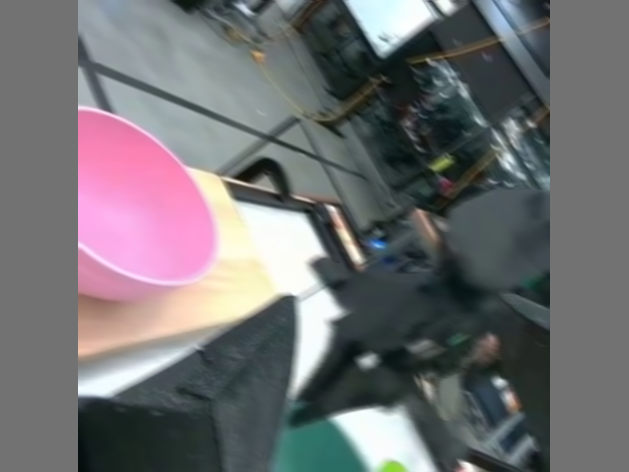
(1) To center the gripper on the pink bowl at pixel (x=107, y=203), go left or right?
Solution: left
